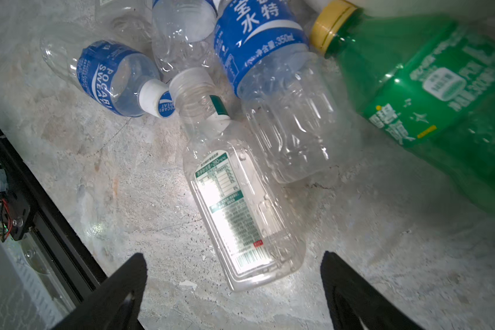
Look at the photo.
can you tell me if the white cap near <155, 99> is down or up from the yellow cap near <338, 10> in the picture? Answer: down
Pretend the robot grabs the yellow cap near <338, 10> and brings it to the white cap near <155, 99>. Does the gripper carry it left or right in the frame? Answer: left
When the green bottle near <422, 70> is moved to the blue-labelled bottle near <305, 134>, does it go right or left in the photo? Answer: left
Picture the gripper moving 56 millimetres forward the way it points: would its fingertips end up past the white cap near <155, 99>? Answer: no
